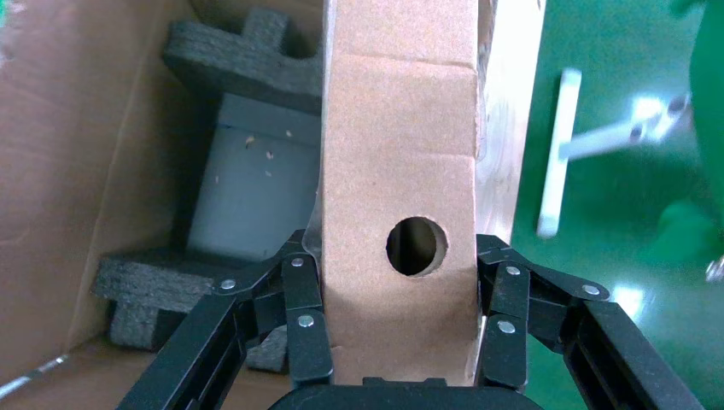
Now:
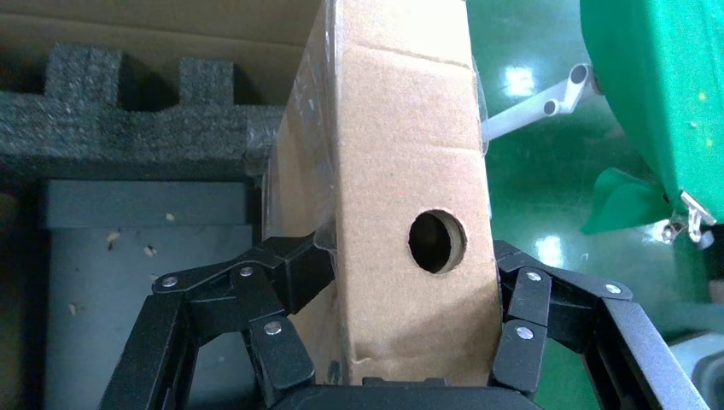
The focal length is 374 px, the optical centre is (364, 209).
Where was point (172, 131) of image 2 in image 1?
[307, 74]
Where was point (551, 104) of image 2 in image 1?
[637, 130]
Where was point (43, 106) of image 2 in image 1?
[240, 43]
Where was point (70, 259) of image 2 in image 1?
[222, 146]
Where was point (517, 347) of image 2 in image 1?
on the gripper
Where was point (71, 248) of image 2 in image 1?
[224, 140]
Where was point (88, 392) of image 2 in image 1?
[213, 234]
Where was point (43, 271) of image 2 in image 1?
[206, 149]
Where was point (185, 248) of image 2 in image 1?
[292, 159]
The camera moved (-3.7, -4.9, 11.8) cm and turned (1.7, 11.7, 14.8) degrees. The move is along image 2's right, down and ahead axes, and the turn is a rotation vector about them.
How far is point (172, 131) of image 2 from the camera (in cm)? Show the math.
Same point in image 1: (307, 74)
Lens distortion: small
Corrected for the turn = (307, 74) rotated by (-1.7, -11.7, -14.8) degrees = (193, 108)
Shift in y = 108 - 131 = -23 px
Pixels from centre = 108 - 209 = -101 px
Depth = (focal length × move down - pixels from centre × move ahead) / shift = (374 × (-4.9) - (-101) × 11.8) / (-23) = (-1832.6 - (-1191.8)) / (-23) = -640.8 / (-23) = 27.9 cm
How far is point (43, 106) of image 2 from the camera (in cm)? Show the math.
Same point in image 1: (240, 43)
Lens distortion: small
Corrected for the turn = (240, 43) rotated by (-1.7, -11.7, -14.8) degrees = (108, 90)
Shift in x = 108 - 43 = 65 px
Pixels from centre = 108 - 364 = -256 px
Depth = (focal length × move right - pixels from centre × move ahead) / shift = (374 × (-3.7) - (-256) × 11.8) / 65 = (-1383.8 - (-3020.8)) / 65 = 1637 / 65 = 25.2 cm
